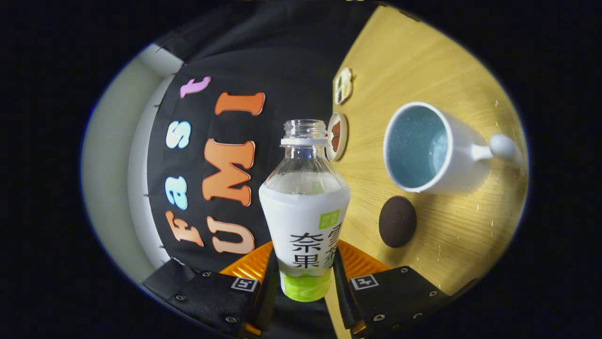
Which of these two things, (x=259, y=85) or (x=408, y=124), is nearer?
(x=408, y=124)

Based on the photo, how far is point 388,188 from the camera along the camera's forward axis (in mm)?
232

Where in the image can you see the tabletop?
(423, 61)

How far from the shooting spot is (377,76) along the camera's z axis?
0.279 meters

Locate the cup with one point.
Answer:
(425, 150)

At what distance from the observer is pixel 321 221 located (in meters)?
0.082

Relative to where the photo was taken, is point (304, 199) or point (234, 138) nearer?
point (304, 199)

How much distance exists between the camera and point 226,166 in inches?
25.68

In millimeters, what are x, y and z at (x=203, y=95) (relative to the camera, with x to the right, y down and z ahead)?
(-593, -534, 633)

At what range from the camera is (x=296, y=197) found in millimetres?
79

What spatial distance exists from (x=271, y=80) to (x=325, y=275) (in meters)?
0.888

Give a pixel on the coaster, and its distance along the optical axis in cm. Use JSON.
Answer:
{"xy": [397, 221], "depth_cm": 18.3}

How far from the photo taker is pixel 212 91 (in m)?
0.635

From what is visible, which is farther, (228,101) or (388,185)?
(228,101)

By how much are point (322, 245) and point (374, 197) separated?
0.704 ft

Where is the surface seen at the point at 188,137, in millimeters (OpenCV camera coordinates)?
(-637, -238, 641)

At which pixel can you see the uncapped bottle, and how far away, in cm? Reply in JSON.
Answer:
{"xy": [304, 207], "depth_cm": 7.7}

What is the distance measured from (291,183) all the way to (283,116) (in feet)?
2.196

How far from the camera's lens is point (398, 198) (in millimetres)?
194

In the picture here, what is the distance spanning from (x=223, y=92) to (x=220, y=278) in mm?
923

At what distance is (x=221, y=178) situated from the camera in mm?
654
